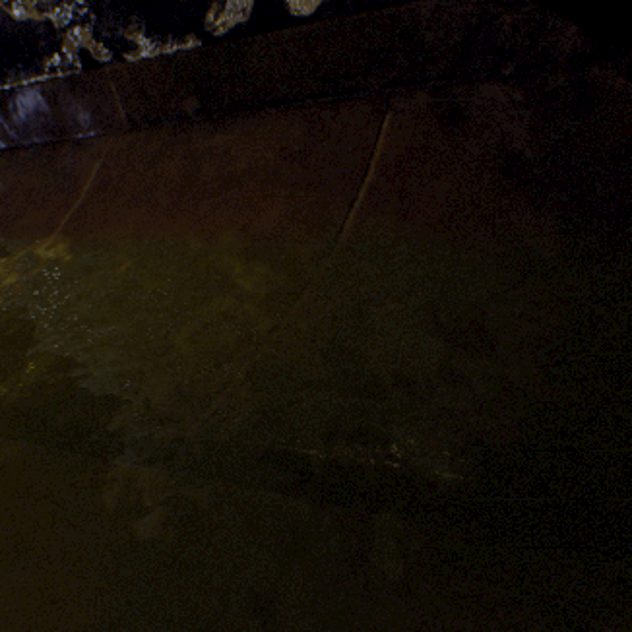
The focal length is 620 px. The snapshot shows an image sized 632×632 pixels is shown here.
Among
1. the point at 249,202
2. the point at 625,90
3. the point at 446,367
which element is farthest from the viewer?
the point at 249,202

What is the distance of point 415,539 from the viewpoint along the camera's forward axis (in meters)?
1.02

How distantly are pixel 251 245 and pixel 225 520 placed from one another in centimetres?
95

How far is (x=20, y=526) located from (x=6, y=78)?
2487mm

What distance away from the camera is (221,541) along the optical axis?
112cm

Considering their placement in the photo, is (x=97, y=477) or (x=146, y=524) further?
(x=97, y=477)

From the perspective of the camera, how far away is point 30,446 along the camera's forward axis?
1.58 metres

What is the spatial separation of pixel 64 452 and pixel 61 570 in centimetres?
42

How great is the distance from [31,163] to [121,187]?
0.67m

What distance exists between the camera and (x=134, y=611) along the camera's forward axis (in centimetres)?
102

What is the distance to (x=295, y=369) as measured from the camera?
134cm

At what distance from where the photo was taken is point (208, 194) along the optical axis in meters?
2.19

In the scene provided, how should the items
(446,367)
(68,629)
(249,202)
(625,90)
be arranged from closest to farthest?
(68,629), (446,367), (625,90), (249,202)

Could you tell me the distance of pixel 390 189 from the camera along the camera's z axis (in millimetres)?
1816

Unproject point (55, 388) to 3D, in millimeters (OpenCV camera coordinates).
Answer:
(-638, 186, 1548)

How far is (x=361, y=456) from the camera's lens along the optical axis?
1.05 meters

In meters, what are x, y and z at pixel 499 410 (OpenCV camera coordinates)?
(0.32, 0.17, 1.06)

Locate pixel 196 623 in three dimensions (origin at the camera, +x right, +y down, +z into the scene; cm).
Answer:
(-19, 50, 97)

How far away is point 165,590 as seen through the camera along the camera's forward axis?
1.05 m

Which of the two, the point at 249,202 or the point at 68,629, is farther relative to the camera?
the point at 249,202

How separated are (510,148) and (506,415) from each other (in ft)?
3.05

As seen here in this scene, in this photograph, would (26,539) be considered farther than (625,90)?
No

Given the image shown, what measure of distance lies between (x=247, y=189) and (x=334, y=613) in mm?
1498
